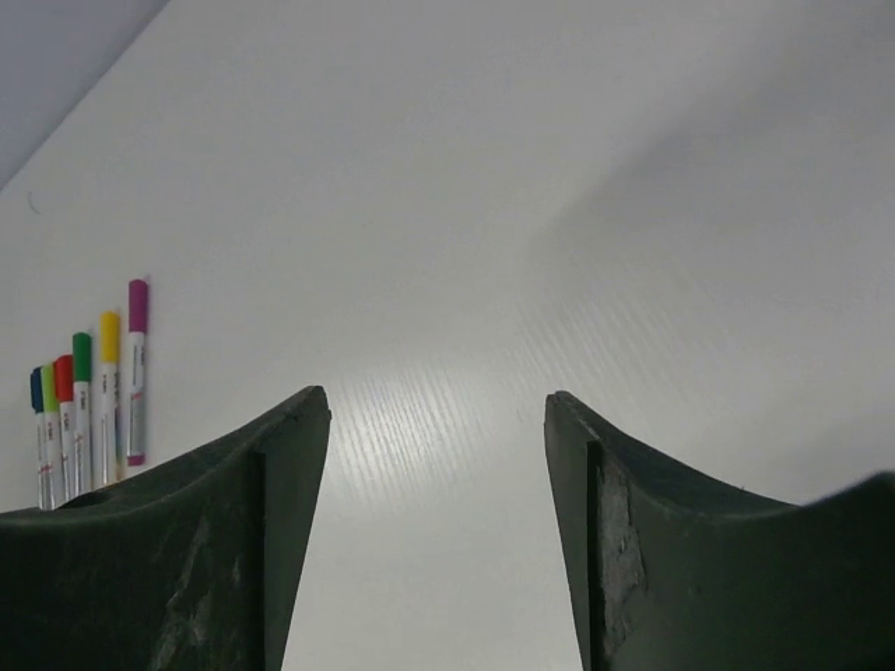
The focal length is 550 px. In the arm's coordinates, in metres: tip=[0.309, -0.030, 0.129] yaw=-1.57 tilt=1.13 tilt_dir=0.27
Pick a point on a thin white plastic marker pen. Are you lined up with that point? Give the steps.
Thin white plastic marker pen: pixel (109, 325)
Spot straight below the gripper: (579, 409)
Offset right in the image ≈ -0.375 m
Offset up in the image ≈ 0.069 m
Image right, in the arm's axes = (cos(yaw), sin(yaw)) = (cos(-1.57), sin(-1.57)) = (0.001, -1.000)
Image up, in the arm's axes = (-sin(yaw), cos(yaw)) = (1.000, 0.001)
Move = offset right × image right + offset up × image up = -0.375 × (0.001, -1.000) + 0.069 × (1.000, 0.001) = (0.069, 0.375) m
New position = tip + move = (0.309, -0.030) + (0.069, 0.375) = (0.378, 0.345) m
Length of the move = √(0.069² + 0.375²) = 0.381 m
Lined up (within 0.02 m)? 0.381 ≥ 0.02, so no
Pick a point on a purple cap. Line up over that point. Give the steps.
Purple cap: pixel (137, 290)
Spot straight below the gripper: (579, 409)
Offset right in the image ≈ -0.341 m
Offset up in the image ≈ 0.093 m
Image right, in the arm's axes = (cos(yaw), sin(yaw)) = (cos(-1.57), sin(-1.57)) = (0.001, -1.000)
Image up, in the arm's axes = (-sin(yaw), cos(yaw)) = (1.000, 0.001)
Move = offset right × image right + offset up × image up = -0.341 × (0.001, -1.000) + 0.093 × (1.000, 0.001) = (0.093, 0.341) m
New position = tip + move = (0.309, -0.030) + (0.093, 0.341) = (0.402, 0.311) m
Length of the move = √(0.093² + 0.341²) = 0.353 m
Lined up already (within 0.02 m)? 0.353 ≥ 0.02, so no
